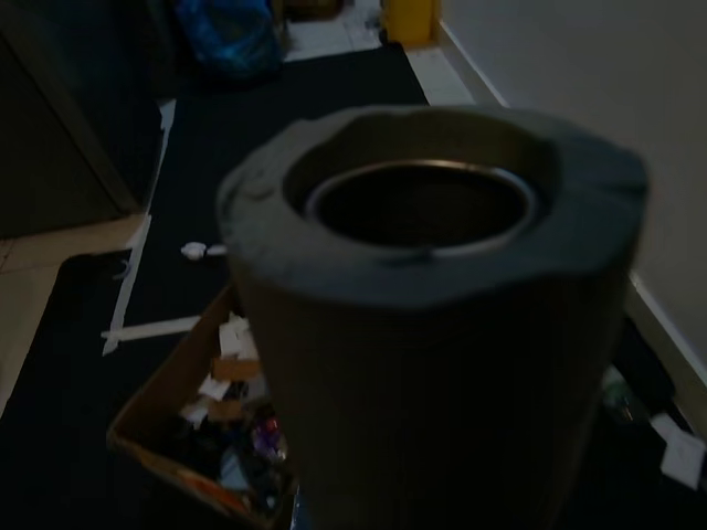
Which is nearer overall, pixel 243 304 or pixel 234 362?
pixel 243 304

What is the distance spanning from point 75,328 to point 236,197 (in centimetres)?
117.2

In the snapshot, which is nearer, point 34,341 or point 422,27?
point 34,341

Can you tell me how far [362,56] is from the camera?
184.6cm

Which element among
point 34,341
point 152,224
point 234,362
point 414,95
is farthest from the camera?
point 414,95

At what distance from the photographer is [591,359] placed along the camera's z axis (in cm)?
6.8

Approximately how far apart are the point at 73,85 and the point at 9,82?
0.117m

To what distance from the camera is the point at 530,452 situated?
0.243 feet

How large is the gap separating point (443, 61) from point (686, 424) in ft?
4.818

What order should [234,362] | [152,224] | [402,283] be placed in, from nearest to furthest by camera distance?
[402,283] < [234,362] < [152,224]

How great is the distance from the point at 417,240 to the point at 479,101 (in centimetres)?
156.2

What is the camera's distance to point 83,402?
0.920m

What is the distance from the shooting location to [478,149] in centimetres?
8.7

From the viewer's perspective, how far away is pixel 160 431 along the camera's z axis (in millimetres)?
764

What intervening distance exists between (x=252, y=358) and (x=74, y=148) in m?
0.756

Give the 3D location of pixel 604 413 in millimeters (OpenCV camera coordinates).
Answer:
(451, 274, 811)

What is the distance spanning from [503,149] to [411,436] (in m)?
0.054

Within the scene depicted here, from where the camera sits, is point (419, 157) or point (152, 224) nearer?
point (419, 157)

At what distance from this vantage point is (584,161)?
7.3cm

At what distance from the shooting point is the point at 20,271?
119.7 centimetres

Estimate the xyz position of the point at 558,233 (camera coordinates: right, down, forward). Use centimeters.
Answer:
(2.9, -0.4, 6.3)

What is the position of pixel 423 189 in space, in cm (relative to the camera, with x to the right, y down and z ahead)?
(1.4, -1.5, 9.2)

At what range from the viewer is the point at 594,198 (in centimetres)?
6.7
